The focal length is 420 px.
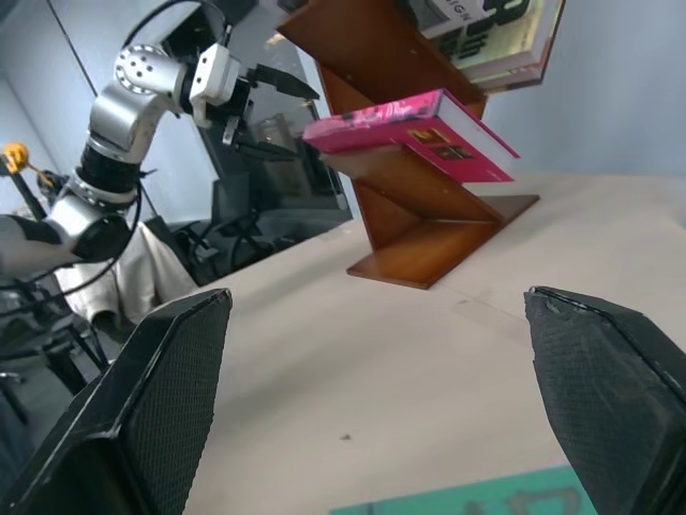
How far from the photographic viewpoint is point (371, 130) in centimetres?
49.9

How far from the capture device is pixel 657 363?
6.3 centimetres

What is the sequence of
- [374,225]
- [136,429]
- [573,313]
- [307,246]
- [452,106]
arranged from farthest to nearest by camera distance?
[307,246] > [374,225] > [452,106] > [573,313] > [136,429]

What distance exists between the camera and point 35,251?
1.484 feet

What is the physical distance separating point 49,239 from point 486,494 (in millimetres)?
487

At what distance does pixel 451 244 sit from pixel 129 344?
1.864 feet

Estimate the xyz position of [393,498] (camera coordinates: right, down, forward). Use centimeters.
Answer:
(3.4, 14.6, 25.3)

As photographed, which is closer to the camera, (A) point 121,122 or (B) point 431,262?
(A) point 121,122

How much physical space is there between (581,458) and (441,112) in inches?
15.42

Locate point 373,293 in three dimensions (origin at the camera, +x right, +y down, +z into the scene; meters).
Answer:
(0.049, 0.048, 0.564)

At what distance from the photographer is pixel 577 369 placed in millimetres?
78

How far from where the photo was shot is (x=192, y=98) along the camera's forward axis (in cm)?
41.5

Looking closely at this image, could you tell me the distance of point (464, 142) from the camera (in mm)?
445

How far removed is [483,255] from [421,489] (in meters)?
0.348

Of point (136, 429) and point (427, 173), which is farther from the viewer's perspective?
point (427, 173)

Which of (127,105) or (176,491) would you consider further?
(127,105)

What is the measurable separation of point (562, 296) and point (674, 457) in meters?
0.035

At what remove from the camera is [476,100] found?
580 mm

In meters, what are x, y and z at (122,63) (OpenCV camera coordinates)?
(-0.225, -0.203, 0.439)

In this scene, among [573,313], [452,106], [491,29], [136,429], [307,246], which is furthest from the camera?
[307,246]

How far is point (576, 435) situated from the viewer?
0.256ft

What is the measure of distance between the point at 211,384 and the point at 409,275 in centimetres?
48.9

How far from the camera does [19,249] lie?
44.1 centimetres
